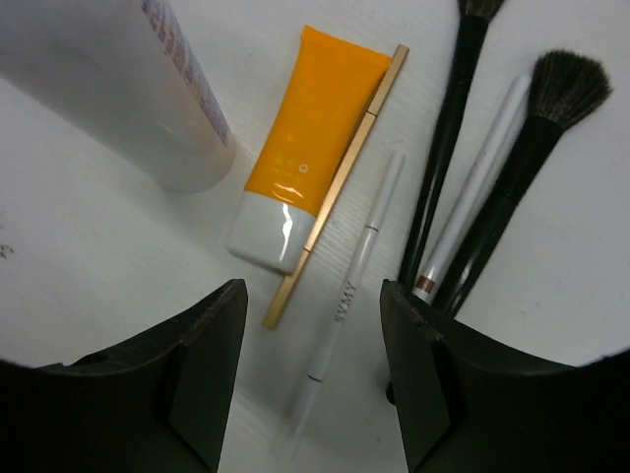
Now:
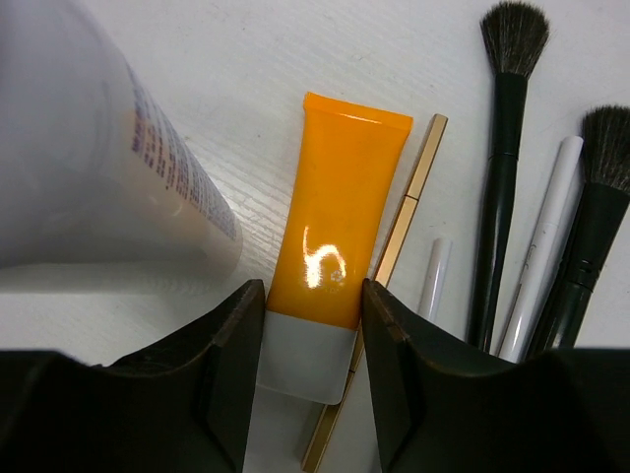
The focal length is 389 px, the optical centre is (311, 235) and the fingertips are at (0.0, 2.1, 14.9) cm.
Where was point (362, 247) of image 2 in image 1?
[329, 151]
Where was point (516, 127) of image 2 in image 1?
[472, 62]
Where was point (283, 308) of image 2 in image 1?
[258, 189]
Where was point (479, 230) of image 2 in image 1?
[430, 148]
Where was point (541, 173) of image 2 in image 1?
[491, 105]
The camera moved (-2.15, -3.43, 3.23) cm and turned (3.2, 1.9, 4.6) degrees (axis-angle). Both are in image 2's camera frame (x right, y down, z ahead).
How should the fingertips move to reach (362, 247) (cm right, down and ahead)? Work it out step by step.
Same point in image 1: (329, 151)
Lens distortion: small
With the camera's turn undone = (329, 151) rotated by (-3.2, -1.9, -4.6) degrees = (310, 173)
Shift in y = 173 − 247 = -74 px
Pixels from centre = 173 − 235 = -62 px
Depth = (focal length × move down − pixels from centre × move ahead) ÷ shift = (389 × (-3.43) − (-62) × 3.23) ÷ (-74) = (-1334.27 − (-200.26)) ÷ (-74) = -1134.01 ÷ (-74) = 15.3 cm
Right of the camera = (x − centre x) × depth ÷ focal length = (362 − 311) × 15.3 ÷ 389 = 2.0 cm
Down from the camera = (y − centre y) × depth ÷ focal length = (247 − 235) × 15.3 ÷ 389 = 0.5 cm
From the fingertips = (right, down, depth) − fingertips = (2.0, 0.5, 15.3) − (0.0, 2.1, 14.9) = (2.0, -1.6, 0.4) cm
Would the fingertips close on that exact spot? maybe
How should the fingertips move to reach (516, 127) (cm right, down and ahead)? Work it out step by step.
Same point in image 1: (472, 62)
Lens distortion: small
With the camera's turn undone = (472, 62) rotated by (-3.2, -1.9, -4.6) degrees = (441, 78)
Shift in x = 441 − 516 = -75 px
Pixels from centre = 441 − 311 = 130 px
Depth = (focal length × move right − pixels from centre × move ahead) ÷ shift = (389 × (-2.15) − 130 × 3.23) ÷ (-75) = (-836.35 − 419.9) ÷ (-75) = -1256.25 ÷ (-75) = 16.8 cm
Right of the camera = (x − centre x) × depth ÷ focal length = (516 − 311) × 16.8 ÷ 389 = 8.9 cm
Down from the camera = (y − centre y) × depth ÷ focal length = (127 − 235) × 16.8 ÷ 389 = -4.7 cm
From the fingertips = (right, down, depth) − fingertips = (8.9, -4.7, 16.8) − (0.0, 2.1, 14.9) = (8.9, -6.8, 1.9) cm
Would the fingertips close on that exact spot? no
